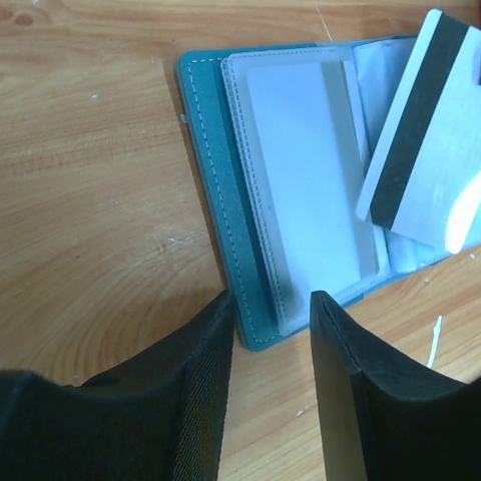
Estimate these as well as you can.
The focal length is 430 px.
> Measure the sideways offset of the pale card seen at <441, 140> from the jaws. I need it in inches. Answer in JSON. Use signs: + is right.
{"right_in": 3}
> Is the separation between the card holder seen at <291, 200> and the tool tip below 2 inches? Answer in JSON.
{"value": true}
